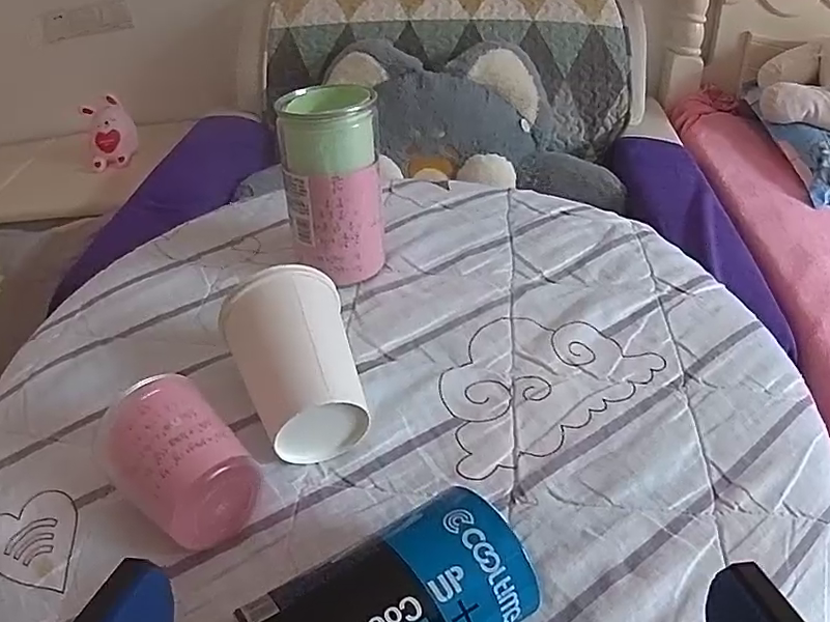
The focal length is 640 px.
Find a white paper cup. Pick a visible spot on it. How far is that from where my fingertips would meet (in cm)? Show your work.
Where the fingertips would meet: at (441, 564), depth ≈ 12.9 cm
White paper cup: at (283, 319), depth ≈ 33.3 cm
Ahead = object depth − fingertip depth = 33.3 − 12.9 = 20.4 cm
Right of the fingertips ≈ -8.2 cm
Down from the fingertips ≈ -7.3 cm
Total distance = √(ahead² + right² + down²) = √(20.4² + (-8.2)² + (-7.3)²) = 23.2 cm
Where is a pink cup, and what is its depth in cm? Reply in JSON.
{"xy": [174, 460], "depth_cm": 27.2}
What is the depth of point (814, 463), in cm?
33.8
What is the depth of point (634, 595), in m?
0.280
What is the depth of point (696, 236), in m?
0.782
